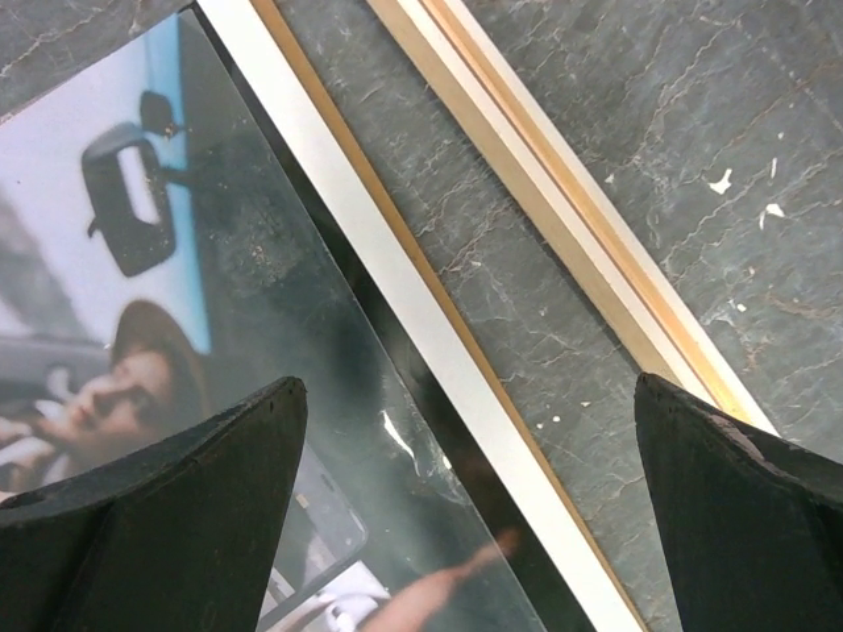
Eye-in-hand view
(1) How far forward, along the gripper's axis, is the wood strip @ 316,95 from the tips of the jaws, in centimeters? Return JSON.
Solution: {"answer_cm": 12.8}
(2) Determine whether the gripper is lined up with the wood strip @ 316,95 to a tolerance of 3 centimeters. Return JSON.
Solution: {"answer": false}
